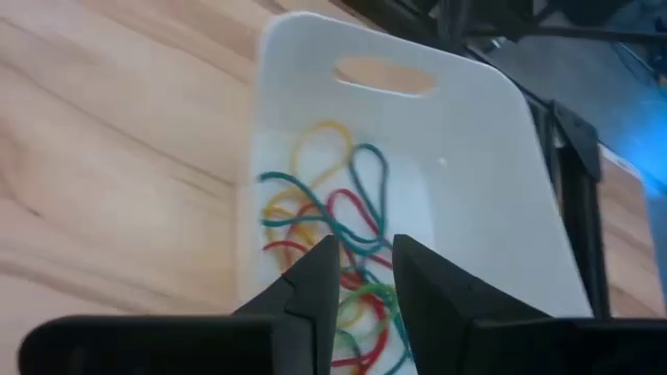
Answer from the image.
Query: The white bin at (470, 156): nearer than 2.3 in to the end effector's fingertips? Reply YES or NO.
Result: NO
